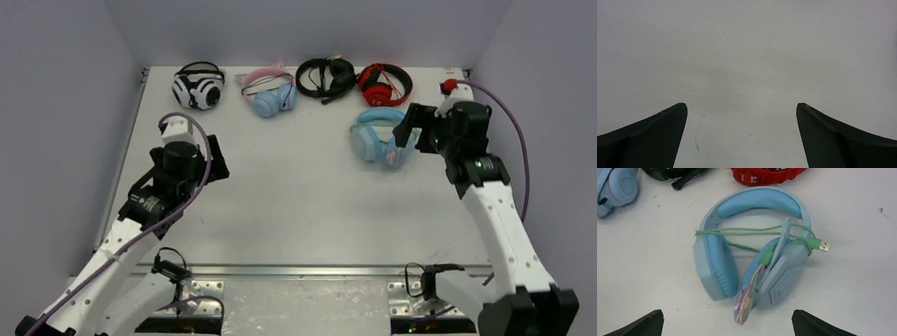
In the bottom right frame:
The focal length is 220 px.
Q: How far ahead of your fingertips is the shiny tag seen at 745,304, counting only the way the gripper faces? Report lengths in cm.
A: 8.5 cm along the approach axis.
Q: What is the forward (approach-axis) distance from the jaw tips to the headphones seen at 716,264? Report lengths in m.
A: Close to 0.137 m.
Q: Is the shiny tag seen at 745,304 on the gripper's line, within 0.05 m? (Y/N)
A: N
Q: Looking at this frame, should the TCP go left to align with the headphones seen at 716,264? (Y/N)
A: Y
